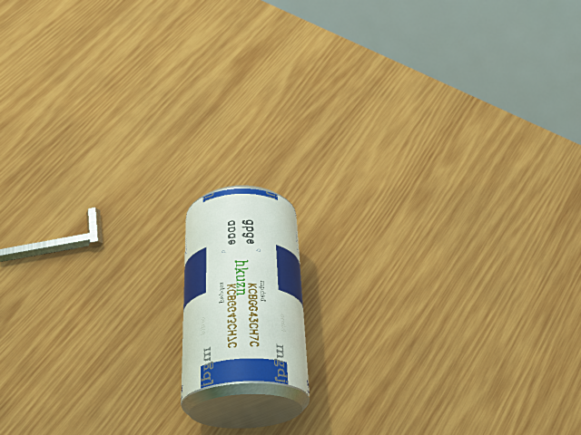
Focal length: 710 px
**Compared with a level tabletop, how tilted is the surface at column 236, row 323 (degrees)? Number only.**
3

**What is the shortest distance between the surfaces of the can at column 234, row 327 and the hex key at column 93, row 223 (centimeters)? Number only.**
6.3

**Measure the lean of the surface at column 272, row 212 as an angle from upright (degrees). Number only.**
54

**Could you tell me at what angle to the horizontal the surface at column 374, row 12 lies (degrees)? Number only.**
90

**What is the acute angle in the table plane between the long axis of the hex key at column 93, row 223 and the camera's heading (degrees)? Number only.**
80

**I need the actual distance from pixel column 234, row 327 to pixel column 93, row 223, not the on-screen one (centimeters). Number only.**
15.1

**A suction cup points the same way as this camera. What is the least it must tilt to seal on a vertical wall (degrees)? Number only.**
58

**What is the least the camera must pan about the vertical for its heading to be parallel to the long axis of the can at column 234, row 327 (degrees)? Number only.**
2

